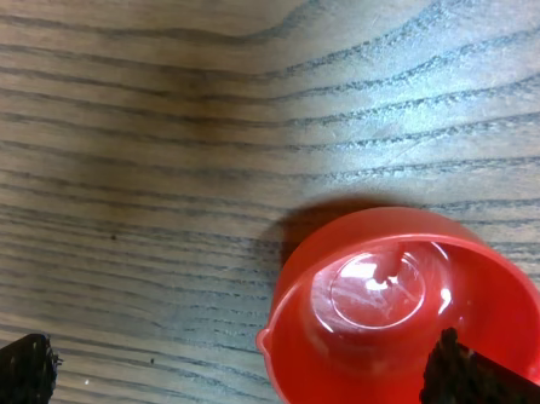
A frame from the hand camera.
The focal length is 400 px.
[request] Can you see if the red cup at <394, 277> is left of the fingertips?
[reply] No.
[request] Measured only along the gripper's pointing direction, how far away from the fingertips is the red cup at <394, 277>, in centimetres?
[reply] The forward offset of the red cup at <394, 277> from the gripper's fingertips along the gripper's pointing direction is 2.6 centimetres.
